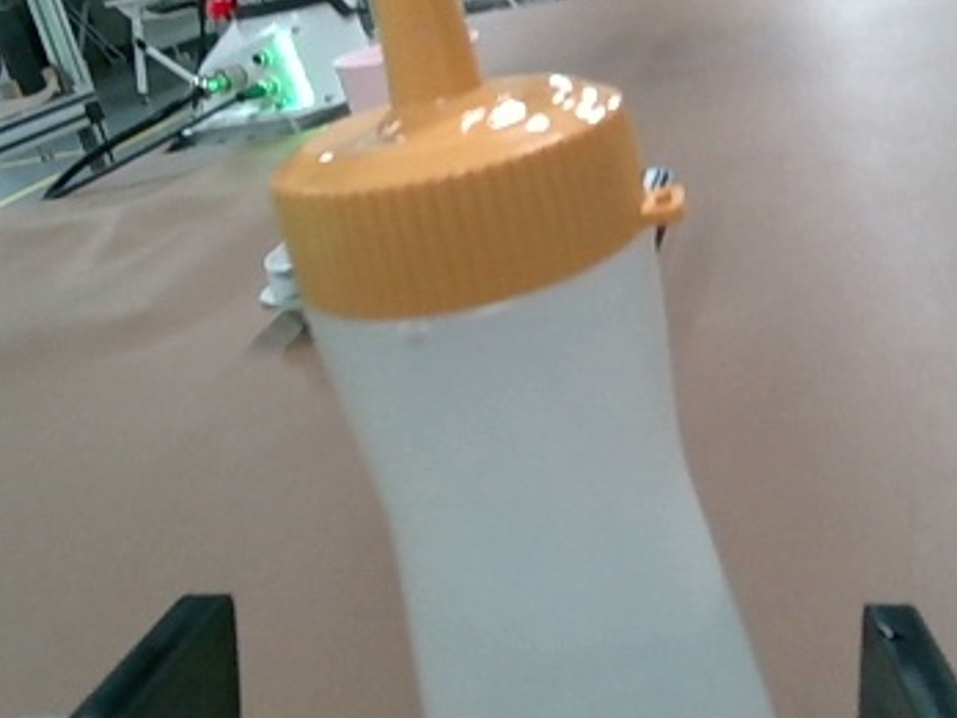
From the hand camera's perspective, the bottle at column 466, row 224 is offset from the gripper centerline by 65 millimeters up.
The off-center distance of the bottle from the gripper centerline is 9 millimeters left.
